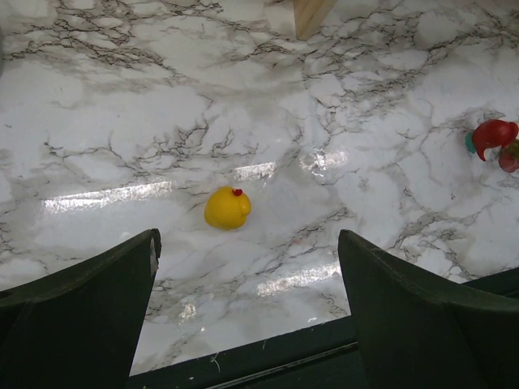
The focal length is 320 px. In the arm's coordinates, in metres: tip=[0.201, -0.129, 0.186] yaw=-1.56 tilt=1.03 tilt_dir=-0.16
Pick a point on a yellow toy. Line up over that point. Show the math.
Yellow toy: at (228, 208)
Spot straight below the gripper: (206, 239)
Offset right in the picture ≈ 0.012 m
Offset up in the picture ≈ 0.026 m
Picture right, in the arm's axes = (cos(yaw), sin(yaw)) = (cos(-1.56), sin(-1.56)) = (0.011, -1.000)
Picture up, in the arm's axes = (-sin(yaw), cos(yaw)) = (1.000, 0.011)
Move = offset right · picture right + offset up · picture up = 0.012 · (0.011, -1.000) + 0.026 · (1.000, 0.011) = (0.026, -0.012) m
Target = tip + move = (0.201, -0.129) + (0.026, -0.012) = (0.227, -0.141) m
Distance to move = √(0.026² + (-0.012)²) = 0.029 m
Lined up to begin with (within 0.02 m)? 0.029 ≥ 0.02, so no
